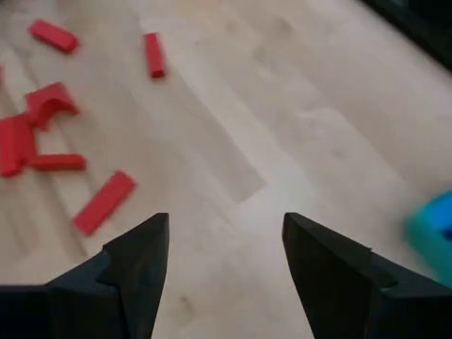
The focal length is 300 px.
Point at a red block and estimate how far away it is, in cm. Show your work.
Location: (119, 186)
Opposite edges: (80, 229), (128, 176)
Apparent size = sqrt((128 - 80)**2 + (229 - 176)**2) = 72 px
Real size ~ 8.7 cm
Depth = focal length * real size / apparent size = 300 * 8.7 / 72 = 36.2 cm
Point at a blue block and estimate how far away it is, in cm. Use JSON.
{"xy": [445, 210], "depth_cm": 30.2}
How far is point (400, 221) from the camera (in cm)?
35.4
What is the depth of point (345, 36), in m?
0.451
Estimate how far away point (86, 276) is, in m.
0.061
